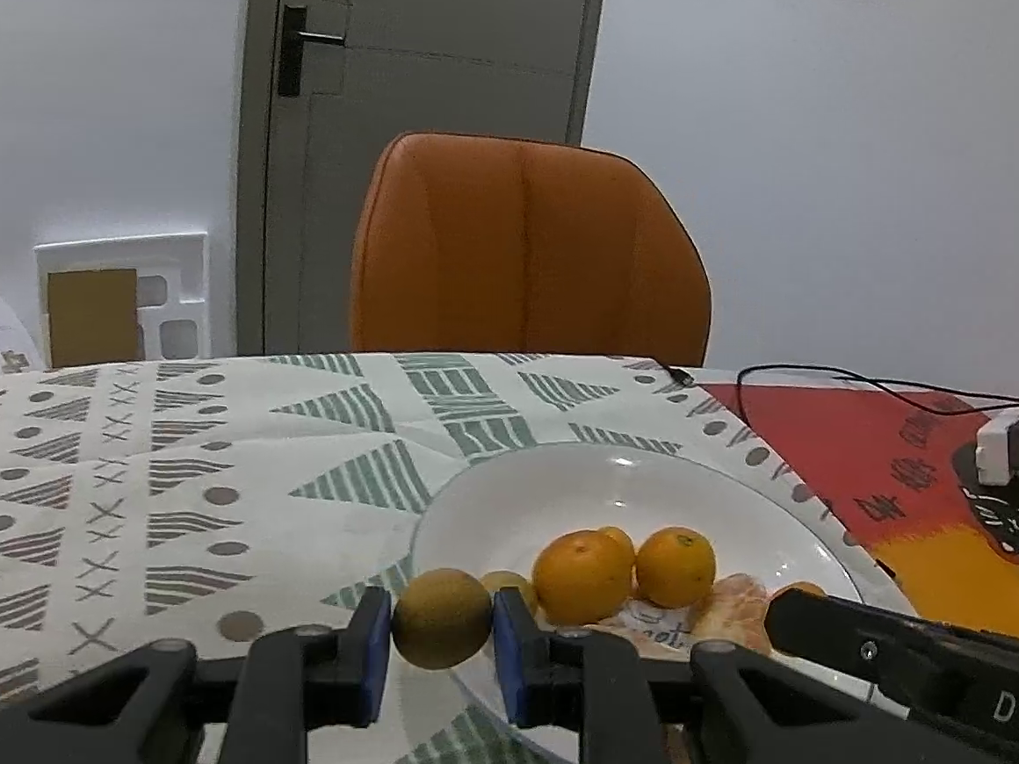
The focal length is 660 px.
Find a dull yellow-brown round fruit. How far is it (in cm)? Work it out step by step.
Position in the image: (444, 608)
Edges: (441, 568), (441, 668)
Size in pixels = 668 - 568 = 100 px
True size ≈ 2.2 cm
Distance from the camera = focal length · true size / size in pixels = 660 · 2.2 / 100 = 14.5 cm
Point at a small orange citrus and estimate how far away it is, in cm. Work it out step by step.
Position in the image: (581, 573)
Edges: (537, 593), (631, 560)
Size in pixels = √((631 - 537)² + (593 - 560)²) = 100 px
True size ≈ 4.2 cm
Distance from the camera = focal length · true size / size in pixels = 660 · 4.2 / 100 = 27.7 cm
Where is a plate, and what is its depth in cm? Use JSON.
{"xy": [497, 513], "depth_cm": 30.0}
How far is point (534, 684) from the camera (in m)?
0.097
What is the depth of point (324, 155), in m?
1.474
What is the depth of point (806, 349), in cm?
98.3
